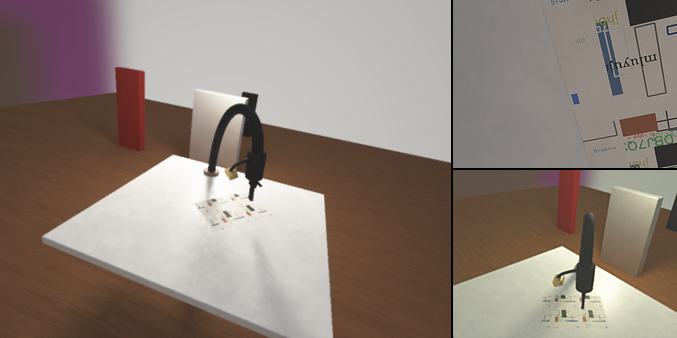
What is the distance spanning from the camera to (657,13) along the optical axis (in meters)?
0.191

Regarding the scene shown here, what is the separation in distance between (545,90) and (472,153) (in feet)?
0.300

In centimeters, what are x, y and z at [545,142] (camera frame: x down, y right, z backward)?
(4.9, -1.6, -24.3)

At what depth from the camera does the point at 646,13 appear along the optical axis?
0.192 metres

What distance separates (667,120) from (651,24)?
7.9cm

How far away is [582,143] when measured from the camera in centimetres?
23.9

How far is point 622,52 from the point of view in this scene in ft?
0.671

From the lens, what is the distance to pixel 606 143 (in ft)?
0.773

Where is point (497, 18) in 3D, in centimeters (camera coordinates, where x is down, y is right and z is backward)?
(-4.7, -4.8, -20.8)

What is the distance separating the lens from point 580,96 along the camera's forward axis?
0.223 metres

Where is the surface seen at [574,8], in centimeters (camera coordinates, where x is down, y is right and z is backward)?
(-5.3, 0.7, -19.8)

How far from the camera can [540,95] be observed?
22.7 cm

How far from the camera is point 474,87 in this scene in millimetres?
232

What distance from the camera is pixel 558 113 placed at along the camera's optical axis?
0.758 feet
